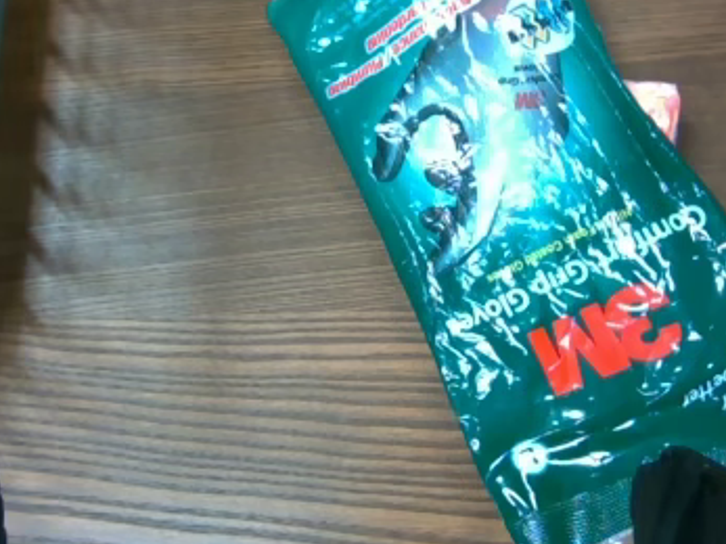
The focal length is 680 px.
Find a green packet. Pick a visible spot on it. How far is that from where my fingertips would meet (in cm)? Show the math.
Where the fingertips would meet: at (321, 483), depth ≈ 9.5 cm
Green packet: at (622, 344), depth ≈ 27.2 cm
Forward = object depth - fingertip depth = 27.2 - 9.5 = 17.7 cm
Right of the fingertips ≈ 11.9 cm
Down from the fingertips ≈ 0.7 cm
Straight-line distance = √(forward² + right² + down²) = √(17.7² + 11.9² + 0.7²) = 21.3 cm
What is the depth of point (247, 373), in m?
0.334
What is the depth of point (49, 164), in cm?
36.6
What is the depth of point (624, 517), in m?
0.271
